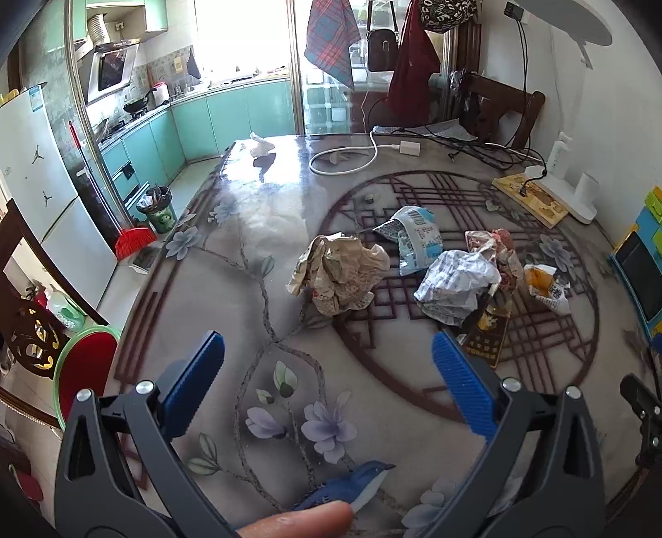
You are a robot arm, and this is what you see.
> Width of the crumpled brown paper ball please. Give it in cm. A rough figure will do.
Something like 7 cm.
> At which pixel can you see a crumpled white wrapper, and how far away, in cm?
<455, 285>, 19 cm
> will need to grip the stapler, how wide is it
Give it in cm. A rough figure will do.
No stapler in view, so I can't say.
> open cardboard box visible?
No
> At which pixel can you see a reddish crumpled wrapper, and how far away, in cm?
<503, 252>, 21 cm
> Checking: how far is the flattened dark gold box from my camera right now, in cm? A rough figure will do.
Looks like 20 cm.
